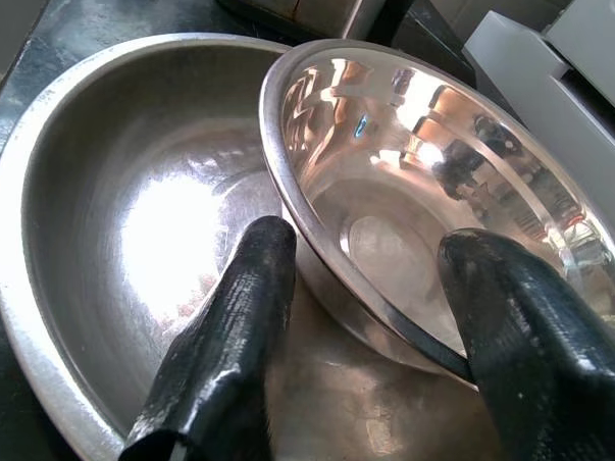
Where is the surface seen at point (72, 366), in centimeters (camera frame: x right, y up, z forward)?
(-4.4, -2.5, 7.6)

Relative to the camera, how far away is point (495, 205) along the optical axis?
0.167 metres

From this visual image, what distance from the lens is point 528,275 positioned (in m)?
0.068

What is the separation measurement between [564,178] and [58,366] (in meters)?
0.174

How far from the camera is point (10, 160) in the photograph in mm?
91

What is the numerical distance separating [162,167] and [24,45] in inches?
3.55

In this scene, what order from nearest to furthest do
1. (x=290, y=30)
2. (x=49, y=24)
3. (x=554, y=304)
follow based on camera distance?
1. (x=554, y=304)
2. (x=49, y=24)
3. (x=290, y=30)

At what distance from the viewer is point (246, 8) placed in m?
0.262

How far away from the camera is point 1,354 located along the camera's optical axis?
0.314ft

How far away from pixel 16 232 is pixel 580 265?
0.568 ft

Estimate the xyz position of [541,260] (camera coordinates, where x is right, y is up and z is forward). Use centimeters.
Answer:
(4.2, -0.5, 7.2)

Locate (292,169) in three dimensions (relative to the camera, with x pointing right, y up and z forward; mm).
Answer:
(-4, 15, 100)

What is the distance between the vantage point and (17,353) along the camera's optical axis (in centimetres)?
7.3

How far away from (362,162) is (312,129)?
0.087 feet

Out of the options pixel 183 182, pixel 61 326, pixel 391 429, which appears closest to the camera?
pixel 61 326

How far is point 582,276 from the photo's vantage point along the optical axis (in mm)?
146

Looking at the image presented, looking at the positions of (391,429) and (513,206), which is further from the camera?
(513,206)

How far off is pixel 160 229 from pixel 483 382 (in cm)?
10.1

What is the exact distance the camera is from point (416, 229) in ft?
0.542

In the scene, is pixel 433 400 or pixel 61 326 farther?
pixel 433 400

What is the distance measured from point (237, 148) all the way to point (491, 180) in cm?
10.5

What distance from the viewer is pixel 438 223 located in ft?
0.550

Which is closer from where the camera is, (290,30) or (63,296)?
(63,296)
